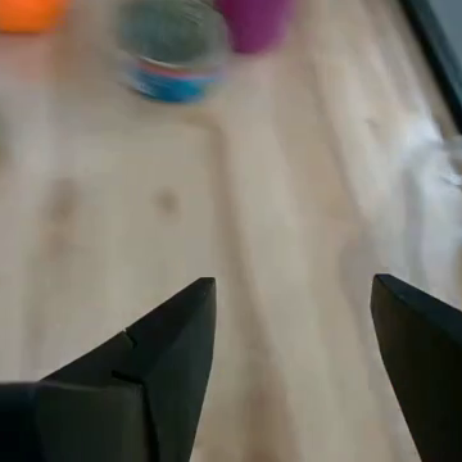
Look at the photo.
- If I want the fingers aimed exactly at the purple bottle, how do I shift them without going forward?
A: 16 millimeters left, 95 millimeters down
B: 16 millimeters left, 95 millimeters up
- B
- Estimate depth: the purple bottle.
A: 753 millimeters
B: 343 millimeters
C: 156 millimeters
- B
- left or right of the jaws: the tin can at pixel (x=172, y=30)
A: left
B: right
- A
- Estimate depth: the tin can at pixel (x=172, y=30).
A: 308 millimeters
B: 180 millimeters
- A
- Up or down, and how much, to bring the fingers in line with the tin can at pixel (x=172, y=30) in the wrist camera picture?
A: 84 millimeters down
B: 84 millimeters up
- B
